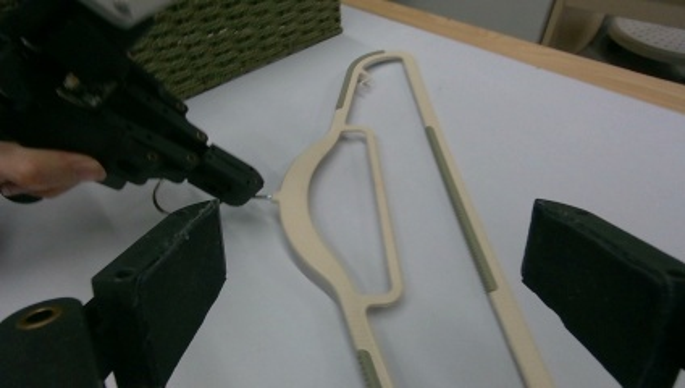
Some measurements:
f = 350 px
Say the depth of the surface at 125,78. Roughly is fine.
19 cm.
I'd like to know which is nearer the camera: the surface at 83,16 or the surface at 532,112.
The surface at 83,16 is in front.
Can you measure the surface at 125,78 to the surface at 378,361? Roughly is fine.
Close to 20 cm.
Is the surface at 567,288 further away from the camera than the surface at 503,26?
No.
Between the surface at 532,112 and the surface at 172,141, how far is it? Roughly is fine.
About 28 cm apart.
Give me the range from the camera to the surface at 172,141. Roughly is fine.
20 cm or so.
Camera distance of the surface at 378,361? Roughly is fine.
About 17 cm.
